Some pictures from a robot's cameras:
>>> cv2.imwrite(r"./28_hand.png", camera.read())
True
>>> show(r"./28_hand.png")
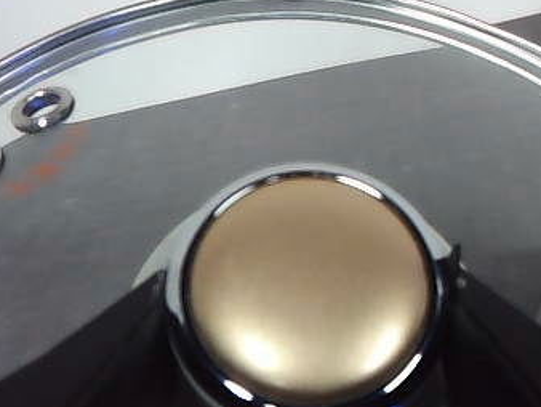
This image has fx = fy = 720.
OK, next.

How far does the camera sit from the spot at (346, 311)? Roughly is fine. 11 centimetres
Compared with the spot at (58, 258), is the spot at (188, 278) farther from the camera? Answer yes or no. no
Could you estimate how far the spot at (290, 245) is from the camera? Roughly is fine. 11 centimetres
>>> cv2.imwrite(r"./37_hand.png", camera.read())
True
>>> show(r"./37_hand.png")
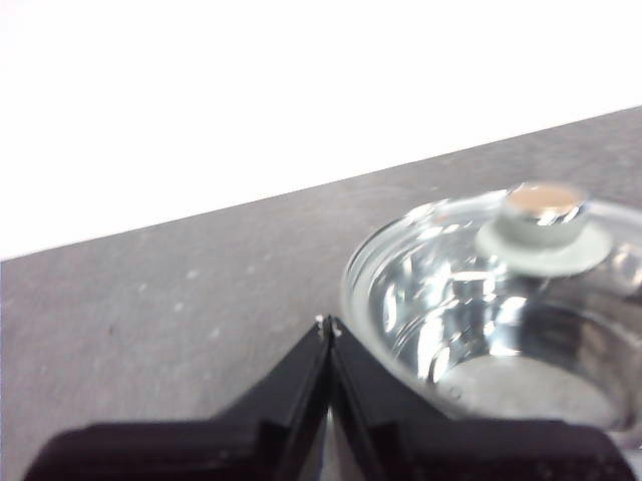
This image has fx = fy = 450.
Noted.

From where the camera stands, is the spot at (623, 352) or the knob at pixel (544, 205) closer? the knob at pixel (544, 205)
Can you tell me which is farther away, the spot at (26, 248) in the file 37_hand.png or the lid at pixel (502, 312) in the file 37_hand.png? the spot at (26, 248) in the file 37_hand.png
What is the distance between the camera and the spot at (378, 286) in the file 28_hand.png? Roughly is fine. 11 centimetres
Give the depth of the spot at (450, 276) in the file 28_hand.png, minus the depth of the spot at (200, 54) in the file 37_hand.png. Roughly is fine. -55 centimetres
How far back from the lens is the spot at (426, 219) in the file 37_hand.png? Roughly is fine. 35 centimetres
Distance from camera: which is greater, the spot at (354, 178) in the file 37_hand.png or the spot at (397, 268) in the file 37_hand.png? the spot at (354, 178) in the file 37_hand.png
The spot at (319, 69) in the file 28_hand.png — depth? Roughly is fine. 70 centimetres
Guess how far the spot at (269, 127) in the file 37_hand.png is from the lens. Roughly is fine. 75 centimetres
